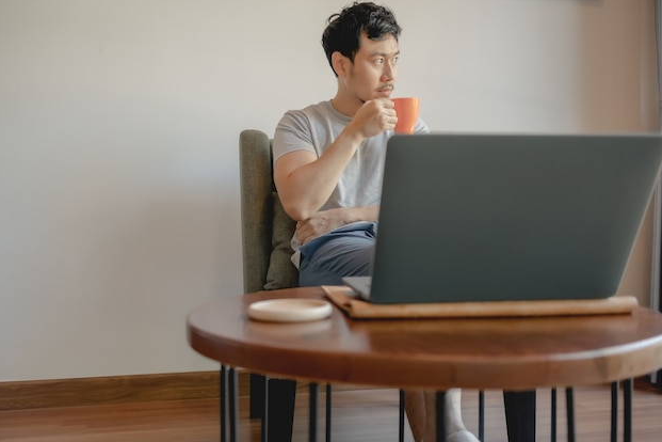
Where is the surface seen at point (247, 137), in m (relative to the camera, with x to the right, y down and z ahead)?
(-0.23, -0.23, 1.80)

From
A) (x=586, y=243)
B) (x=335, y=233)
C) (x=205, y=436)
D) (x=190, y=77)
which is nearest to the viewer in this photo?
(x=586, y=243)

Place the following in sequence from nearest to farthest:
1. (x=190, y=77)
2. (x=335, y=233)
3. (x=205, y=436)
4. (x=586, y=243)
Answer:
(x=586, y=243)
(x=335, y=233)
(x=205, y=436)
(x=190, y=77)

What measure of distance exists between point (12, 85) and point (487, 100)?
1574 mm

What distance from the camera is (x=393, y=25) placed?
1697 mm

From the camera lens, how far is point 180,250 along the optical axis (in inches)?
83.6

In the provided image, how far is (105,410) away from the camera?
200 centimetres

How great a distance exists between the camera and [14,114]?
199cm

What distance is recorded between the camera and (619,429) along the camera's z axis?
5.59 feet

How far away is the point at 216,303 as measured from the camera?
0.87 meters

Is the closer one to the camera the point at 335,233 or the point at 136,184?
the point at 335,233

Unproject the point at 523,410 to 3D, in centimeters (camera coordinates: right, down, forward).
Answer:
(46, 45, 154)

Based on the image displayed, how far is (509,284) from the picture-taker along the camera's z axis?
75 cm

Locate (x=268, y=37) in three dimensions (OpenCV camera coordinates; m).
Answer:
(-0.21, -0.60, 2.15)

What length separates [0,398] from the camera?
1.99 m

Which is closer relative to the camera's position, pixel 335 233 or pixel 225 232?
pixel 335 233

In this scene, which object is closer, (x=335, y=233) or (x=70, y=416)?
(x=335, y=233)

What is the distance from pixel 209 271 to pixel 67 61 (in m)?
0.79

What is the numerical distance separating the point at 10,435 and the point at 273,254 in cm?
87

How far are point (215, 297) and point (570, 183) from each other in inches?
63.6

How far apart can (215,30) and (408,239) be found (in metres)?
1.63

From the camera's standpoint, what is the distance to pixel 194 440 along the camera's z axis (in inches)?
68.7

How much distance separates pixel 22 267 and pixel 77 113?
1.65 ft
